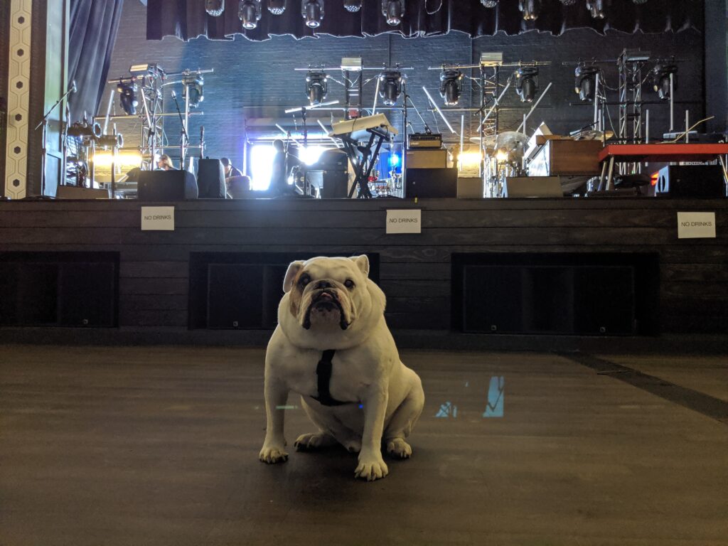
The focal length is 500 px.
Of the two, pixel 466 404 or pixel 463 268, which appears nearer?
pixel 466 404

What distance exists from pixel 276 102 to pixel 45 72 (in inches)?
146

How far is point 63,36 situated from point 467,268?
447cm

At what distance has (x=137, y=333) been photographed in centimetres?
304

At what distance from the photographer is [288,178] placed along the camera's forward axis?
184 inches

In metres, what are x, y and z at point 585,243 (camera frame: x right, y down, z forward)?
(1.28, -0.17, 2.88)

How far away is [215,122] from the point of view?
782 cm

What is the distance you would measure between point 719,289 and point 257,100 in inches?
266

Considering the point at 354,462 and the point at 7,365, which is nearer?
the point at 354,462

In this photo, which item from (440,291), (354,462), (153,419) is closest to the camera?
(354,462)

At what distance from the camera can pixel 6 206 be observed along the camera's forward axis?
310 centimetres

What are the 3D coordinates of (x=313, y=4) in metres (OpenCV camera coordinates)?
(-0.51, -2.68, 4.99)

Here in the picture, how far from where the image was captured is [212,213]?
3043mm

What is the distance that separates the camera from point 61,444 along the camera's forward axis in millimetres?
1190

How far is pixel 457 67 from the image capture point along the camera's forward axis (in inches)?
261

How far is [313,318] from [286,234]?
84.6 inches

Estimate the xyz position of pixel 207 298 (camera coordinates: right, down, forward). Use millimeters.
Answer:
(-986, 159, 3143)

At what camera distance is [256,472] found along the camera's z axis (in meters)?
1.01

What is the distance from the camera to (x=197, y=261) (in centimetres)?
316

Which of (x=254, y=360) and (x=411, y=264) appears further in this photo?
(x=411, y=264)

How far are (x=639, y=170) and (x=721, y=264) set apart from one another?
14.0 feet

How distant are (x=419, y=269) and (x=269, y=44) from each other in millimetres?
6251

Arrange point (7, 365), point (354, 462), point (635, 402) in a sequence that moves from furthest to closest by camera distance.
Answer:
point (7, 365) → point (635, 402) → point (354, 462)
